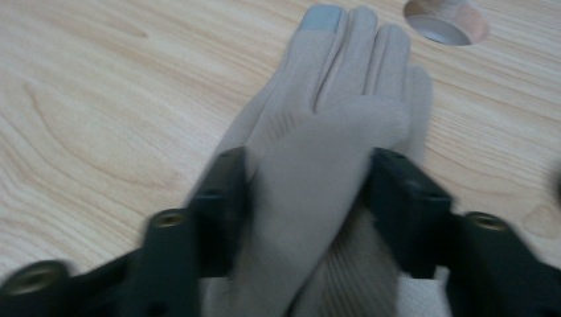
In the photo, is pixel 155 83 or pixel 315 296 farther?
pixel 155 83

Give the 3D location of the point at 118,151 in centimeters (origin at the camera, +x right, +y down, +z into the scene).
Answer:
(-6.9, -0.3, 12.2)

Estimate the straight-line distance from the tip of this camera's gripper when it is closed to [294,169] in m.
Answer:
0.021

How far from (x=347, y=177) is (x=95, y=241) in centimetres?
9.2

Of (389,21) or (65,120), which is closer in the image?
(65,120)

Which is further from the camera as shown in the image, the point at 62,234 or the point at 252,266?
the point at 62,234

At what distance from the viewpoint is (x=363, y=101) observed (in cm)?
9.9

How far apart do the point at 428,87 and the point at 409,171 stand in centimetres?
7.3

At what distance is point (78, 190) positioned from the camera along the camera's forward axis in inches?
4.43

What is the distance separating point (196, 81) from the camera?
142mm

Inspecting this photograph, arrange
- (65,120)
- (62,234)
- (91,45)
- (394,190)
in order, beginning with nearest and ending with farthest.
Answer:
(394,190) < (62,234) < (65,120) < (91,45)

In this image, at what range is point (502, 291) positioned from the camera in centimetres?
4.7

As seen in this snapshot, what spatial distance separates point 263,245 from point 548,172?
0.123m

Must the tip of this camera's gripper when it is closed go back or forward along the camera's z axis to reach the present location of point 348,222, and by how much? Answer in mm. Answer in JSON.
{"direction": "back", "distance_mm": 22}

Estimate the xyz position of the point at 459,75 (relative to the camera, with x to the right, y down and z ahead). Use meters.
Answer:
(0.092, -0.042, 0.146)

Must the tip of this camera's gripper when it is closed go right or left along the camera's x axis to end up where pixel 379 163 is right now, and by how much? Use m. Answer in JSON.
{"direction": "right", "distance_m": 0.021}

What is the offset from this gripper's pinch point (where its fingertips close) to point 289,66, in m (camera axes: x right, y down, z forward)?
(-0.005, -0.046, 0.012)

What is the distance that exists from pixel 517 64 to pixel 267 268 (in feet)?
0.550

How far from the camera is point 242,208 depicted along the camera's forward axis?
85 millimetres

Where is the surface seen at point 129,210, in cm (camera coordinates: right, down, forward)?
(-5.7, 2.0, 10.9)

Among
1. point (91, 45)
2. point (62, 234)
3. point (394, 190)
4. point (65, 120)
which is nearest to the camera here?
point (394, 190)

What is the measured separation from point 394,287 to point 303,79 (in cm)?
7.9

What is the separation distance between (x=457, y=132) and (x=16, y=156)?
0.626 ft

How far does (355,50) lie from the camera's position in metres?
0.126

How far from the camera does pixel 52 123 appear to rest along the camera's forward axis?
5.05 inches

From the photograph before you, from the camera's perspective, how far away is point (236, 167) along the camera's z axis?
0.082 m

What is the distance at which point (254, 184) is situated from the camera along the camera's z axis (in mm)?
93
